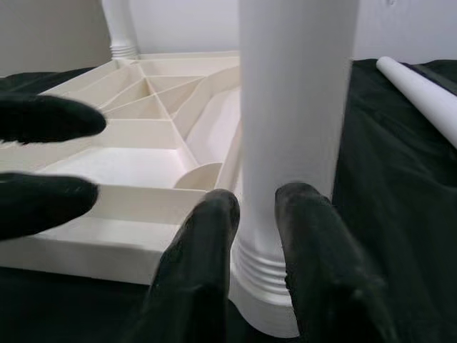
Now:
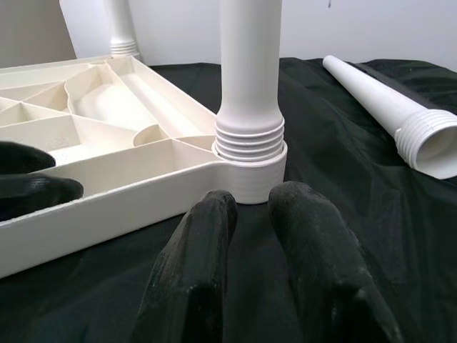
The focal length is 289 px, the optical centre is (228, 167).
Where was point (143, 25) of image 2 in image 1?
[191, 21]
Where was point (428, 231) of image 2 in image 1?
out of view
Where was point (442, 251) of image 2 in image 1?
out of view
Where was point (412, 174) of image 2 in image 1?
out of view
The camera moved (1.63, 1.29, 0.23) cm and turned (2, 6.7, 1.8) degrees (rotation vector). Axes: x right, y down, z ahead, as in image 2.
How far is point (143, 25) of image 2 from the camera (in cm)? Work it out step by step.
Same point in image 1: (191, 21)
Lens distortion: small
Without the rotation = (191, 21) rotated by (-2, -6.7, -1.8) degrees = (152, 32)
Shift in x = 152 − 143 = 9 px, too small to triangulate
Depth ≈ 55.7 cm
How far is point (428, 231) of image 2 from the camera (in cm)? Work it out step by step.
Same point in image 1: out of view, so can't triangulate
Depth ≈ 17.8 cm
